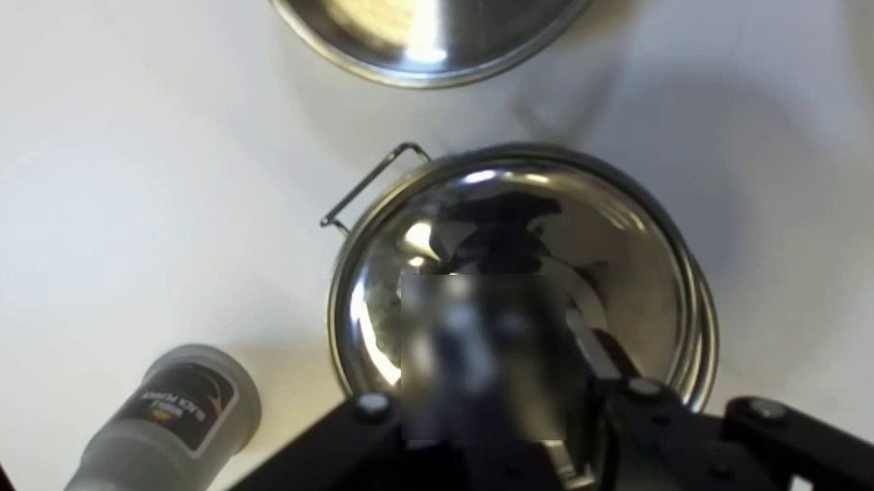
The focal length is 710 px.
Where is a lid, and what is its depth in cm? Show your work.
Position in the image: (510, 208)
Opposite edges: (338, 263), (703, 281)
Size in pixels = √((703 − 338)² + (281 − 263)²) = 365 px
Physical size ≈ 9.1 cm
Depth = focal length × physical size ÷ size in pixels = 710 × 9.1 ÷ 365 = 17.7 cm
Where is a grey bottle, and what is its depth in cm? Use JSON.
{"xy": [159, 451], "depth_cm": 21.2}
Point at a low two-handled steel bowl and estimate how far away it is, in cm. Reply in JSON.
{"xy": [424, 9], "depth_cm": 19.3}
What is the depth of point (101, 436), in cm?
21.3
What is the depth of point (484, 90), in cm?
21.0
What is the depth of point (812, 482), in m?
0.108
